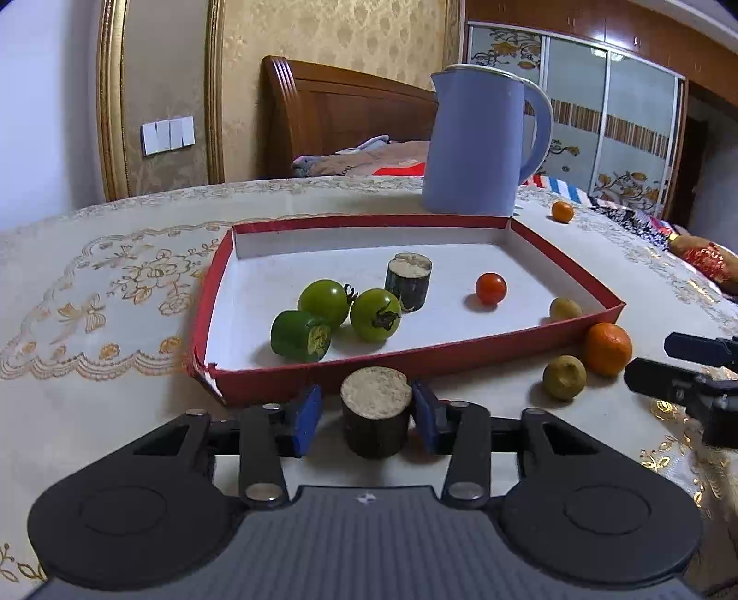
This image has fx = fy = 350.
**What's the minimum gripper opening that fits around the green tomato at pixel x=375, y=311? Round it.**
3 cm

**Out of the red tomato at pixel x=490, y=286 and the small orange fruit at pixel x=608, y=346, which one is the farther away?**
the red tomato

